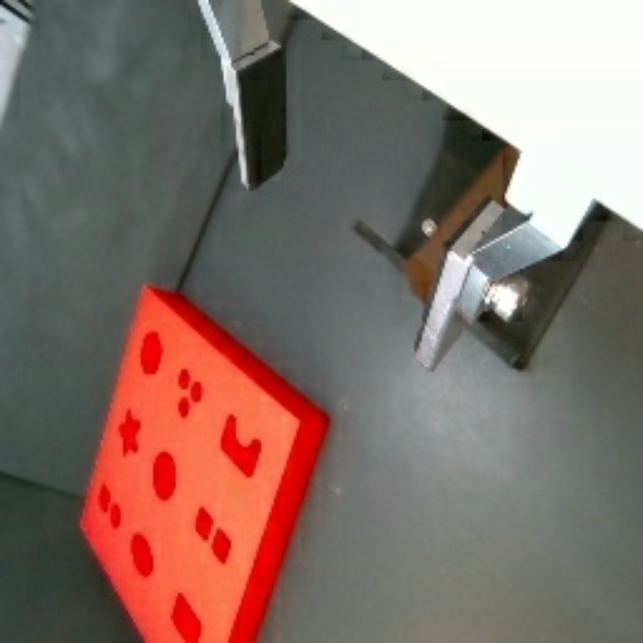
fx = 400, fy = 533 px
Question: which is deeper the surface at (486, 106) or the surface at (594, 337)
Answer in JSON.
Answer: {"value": "surface at (594, 337)"}

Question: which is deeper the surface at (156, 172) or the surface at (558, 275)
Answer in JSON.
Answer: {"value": "surface at (156, 172)"}

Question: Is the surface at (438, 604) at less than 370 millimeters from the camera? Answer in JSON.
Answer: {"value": true}

